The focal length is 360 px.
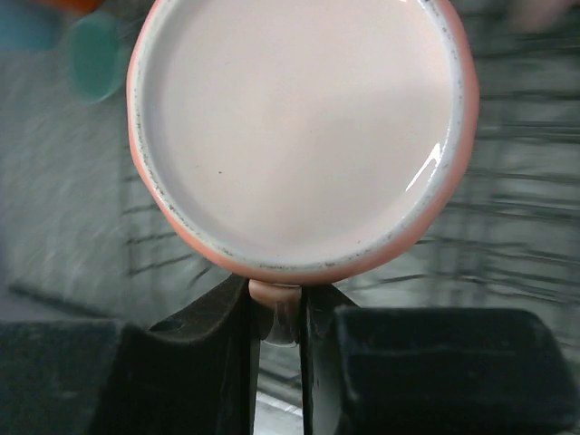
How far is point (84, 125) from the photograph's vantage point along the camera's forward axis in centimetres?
47.3

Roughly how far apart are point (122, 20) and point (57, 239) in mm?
328

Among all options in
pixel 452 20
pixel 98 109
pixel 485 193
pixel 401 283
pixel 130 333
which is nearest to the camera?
pixel 130 333

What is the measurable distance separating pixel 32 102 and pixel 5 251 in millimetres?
264

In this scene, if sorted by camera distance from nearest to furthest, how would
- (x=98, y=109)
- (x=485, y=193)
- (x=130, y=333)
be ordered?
(x=130, y=333) < (x=485, y=193) < (x=98, y=109)

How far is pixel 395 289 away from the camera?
1.018 ft

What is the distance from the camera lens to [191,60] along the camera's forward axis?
0.074m

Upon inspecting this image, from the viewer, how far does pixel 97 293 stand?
1.641 ft

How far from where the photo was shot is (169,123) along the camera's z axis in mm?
76

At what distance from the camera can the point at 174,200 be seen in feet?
0.250

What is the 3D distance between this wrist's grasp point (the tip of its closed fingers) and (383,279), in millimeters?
187

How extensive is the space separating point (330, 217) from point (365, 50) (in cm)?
3.5

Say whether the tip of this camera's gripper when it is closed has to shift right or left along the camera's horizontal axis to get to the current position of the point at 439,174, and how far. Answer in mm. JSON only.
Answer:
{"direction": "right", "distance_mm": 32}

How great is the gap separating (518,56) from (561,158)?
0.078 meters

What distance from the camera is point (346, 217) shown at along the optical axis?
76 mm

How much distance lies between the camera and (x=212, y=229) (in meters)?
0.077

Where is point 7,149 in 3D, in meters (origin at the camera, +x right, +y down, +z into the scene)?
(-0.464, -0.106, 0.565)

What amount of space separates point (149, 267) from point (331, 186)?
42.3 cm

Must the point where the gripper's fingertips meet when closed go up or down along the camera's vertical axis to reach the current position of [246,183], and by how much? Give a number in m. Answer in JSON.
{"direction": "up", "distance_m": 0.024}

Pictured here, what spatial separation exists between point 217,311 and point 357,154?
1.82 inches

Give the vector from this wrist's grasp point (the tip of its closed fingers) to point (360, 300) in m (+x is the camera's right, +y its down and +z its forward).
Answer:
(0.061, 0.061, 0.176)

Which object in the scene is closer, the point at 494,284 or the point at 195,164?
the point at 195,164

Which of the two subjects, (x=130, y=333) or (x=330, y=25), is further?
(x=330, y=25)

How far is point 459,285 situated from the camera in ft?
0.938

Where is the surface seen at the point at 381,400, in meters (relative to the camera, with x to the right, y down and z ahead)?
(0.008, 0.017, 0.033)

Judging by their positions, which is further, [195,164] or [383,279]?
[383,279]

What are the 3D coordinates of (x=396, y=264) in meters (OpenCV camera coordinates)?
(0.086, 0.042, 0.307)
